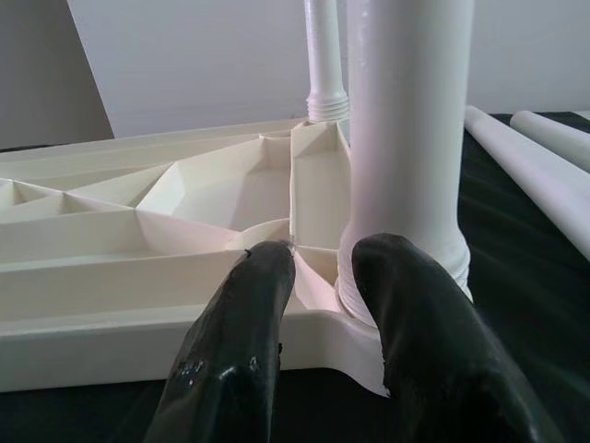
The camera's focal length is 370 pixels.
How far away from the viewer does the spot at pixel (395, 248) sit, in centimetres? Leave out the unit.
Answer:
8.9
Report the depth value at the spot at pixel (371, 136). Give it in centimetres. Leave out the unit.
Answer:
10.5
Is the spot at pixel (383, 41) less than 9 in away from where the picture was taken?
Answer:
Yes.
